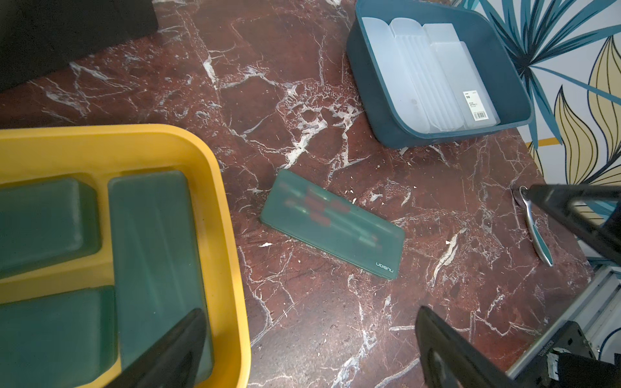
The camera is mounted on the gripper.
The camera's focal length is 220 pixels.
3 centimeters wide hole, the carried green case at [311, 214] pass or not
No
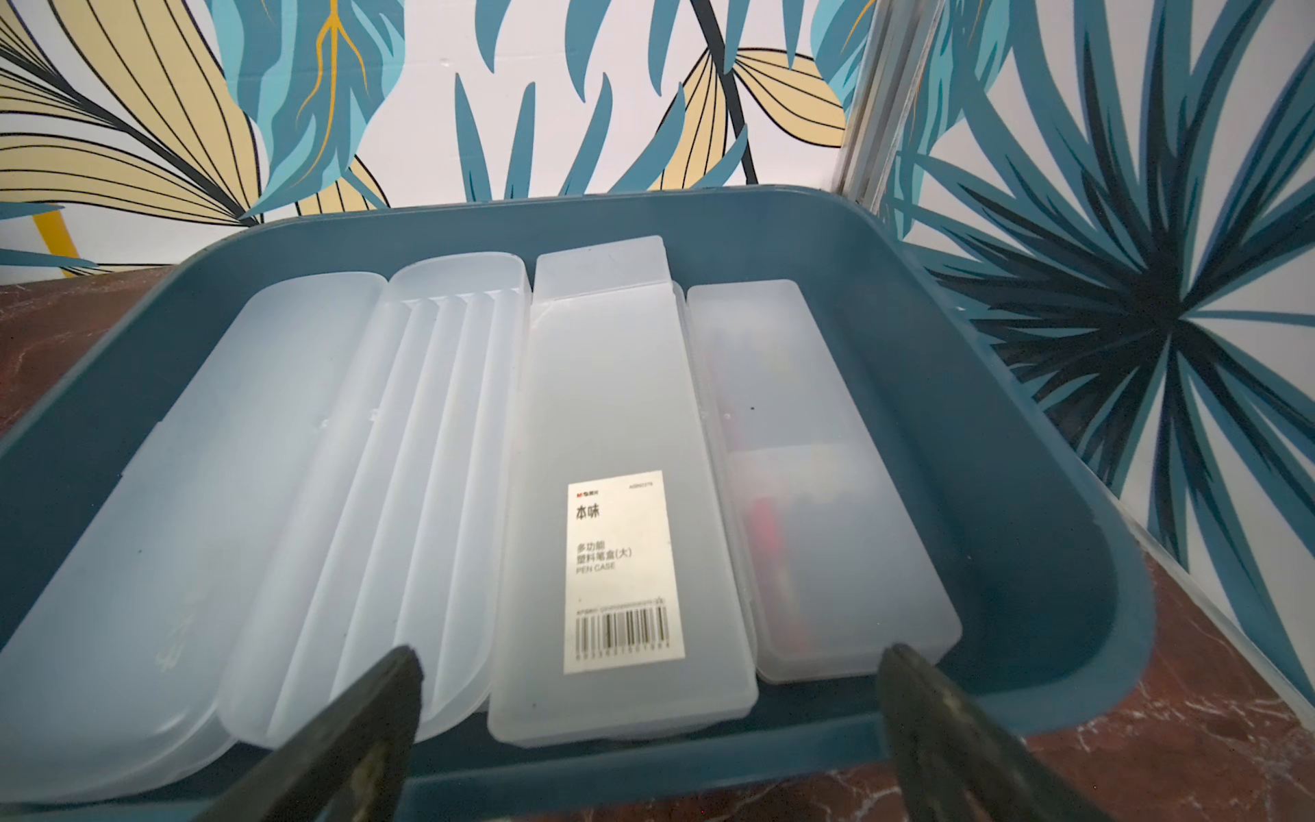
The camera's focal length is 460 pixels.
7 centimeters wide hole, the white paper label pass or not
Yes
